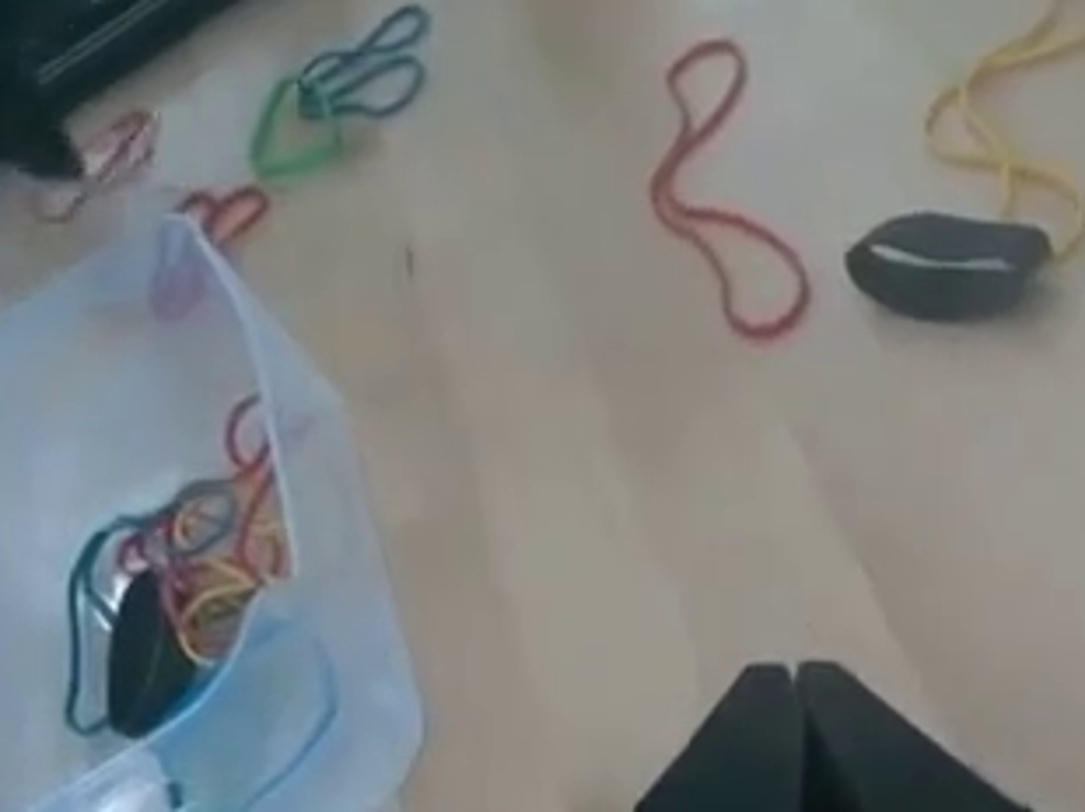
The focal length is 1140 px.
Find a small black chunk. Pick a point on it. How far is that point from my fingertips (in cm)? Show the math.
Where the fingertips would meet: at (796, 737), depth ≈ 10.9 cm
Small black chunk: at (943, 267), depth ≈ 30.7 cm
Ahead = object depth - fingertip depth = 30.7 - 10.9 = 19.8 cm
Right of the fingertips ≈ 5.9 cm
Down from the fingertips ≈ -9.3 cm
Total distance = √(ahead² + right² + down²) = √(19.8² + 5.9² + (-9.3)²) = 22.7 cm
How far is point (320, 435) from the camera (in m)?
0.398
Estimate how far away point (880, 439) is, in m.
0.307
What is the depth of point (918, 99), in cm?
36.6
